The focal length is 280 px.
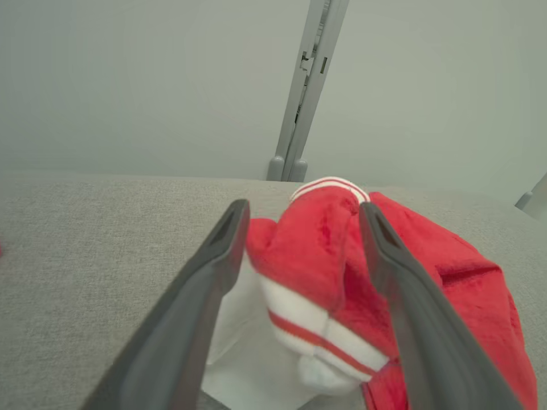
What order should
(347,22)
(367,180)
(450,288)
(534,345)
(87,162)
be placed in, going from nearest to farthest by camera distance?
(450,288) → (534,345) → (347,22) → (87,162) → (367,180)

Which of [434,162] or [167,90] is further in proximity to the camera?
[434,162]

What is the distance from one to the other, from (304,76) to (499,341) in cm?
59.4

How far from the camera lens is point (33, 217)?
0.846 feet

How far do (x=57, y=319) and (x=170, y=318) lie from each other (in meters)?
0.183

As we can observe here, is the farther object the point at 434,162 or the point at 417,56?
the point at 434,162

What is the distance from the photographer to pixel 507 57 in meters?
0.654

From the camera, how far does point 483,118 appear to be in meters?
0.762

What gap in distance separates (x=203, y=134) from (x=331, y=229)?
60.5cm

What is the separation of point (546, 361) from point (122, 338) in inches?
14.40

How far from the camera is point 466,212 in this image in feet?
1.471

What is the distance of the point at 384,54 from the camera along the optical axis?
2.014ft

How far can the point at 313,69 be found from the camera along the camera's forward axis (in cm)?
61.5

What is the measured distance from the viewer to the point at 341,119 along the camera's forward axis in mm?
700

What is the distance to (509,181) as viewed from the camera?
3.114 feet

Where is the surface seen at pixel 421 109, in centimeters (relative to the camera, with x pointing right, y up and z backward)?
(40.3, 26.0, -71.7)

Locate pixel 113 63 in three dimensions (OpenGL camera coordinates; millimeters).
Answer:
(-305, 271, -537)

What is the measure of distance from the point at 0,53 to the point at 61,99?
11.2cm

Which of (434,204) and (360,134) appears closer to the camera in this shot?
(434,204)

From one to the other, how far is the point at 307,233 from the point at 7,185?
0.333 meters

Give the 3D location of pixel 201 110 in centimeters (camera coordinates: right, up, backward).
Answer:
(-15.9, 21.2, -62.7)

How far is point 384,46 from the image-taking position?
60.3 centimetres

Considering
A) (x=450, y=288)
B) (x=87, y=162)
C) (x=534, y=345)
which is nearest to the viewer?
(x=450, y=288)
